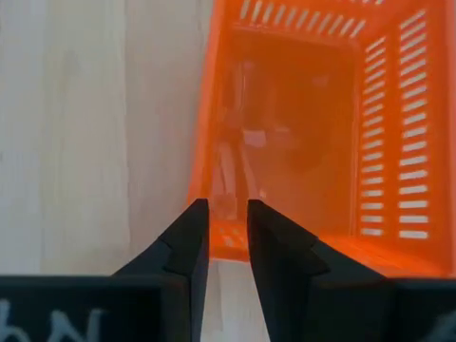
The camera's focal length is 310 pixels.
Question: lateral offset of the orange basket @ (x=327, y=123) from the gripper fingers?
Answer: Estimate: 7.1 centimeters to the right.

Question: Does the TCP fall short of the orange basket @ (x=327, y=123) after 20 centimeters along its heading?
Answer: No

